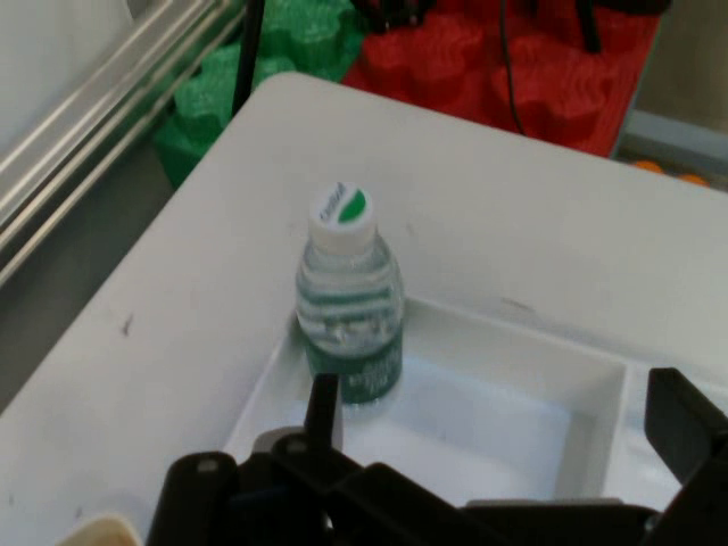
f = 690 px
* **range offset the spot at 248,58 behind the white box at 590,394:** 8.8 inches
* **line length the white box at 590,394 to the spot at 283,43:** 21.9 inches
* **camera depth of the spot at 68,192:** 26.0 inches
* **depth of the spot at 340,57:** 32.3 inches
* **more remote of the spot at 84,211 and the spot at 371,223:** The spot at 84,211
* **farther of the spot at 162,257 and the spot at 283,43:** The spot at 283,43
